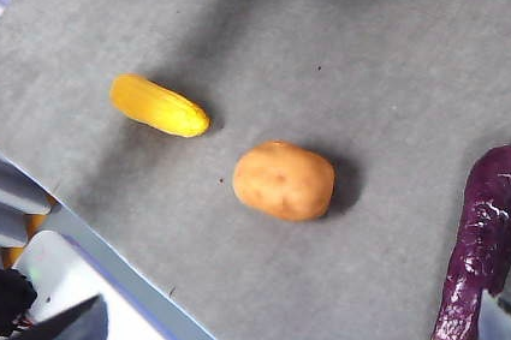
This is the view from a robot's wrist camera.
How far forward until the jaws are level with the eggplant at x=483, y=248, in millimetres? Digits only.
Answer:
201
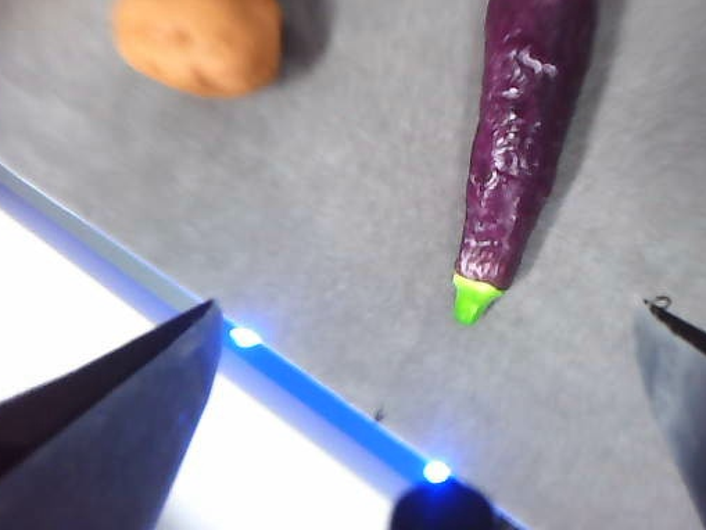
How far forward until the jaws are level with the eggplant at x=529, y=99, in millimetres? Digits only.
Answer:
126
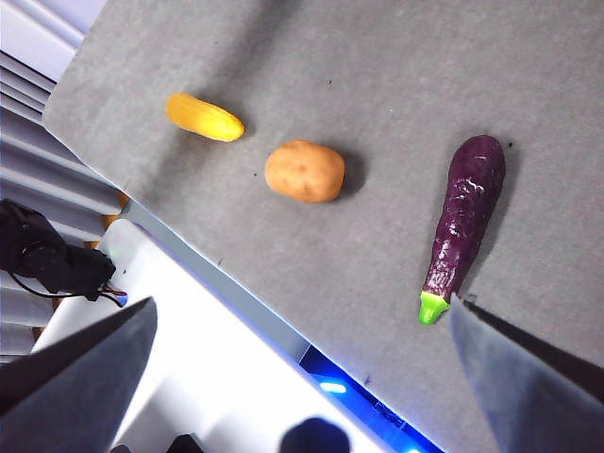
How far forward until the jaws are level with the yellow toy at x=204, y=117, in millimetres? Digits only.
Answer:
426
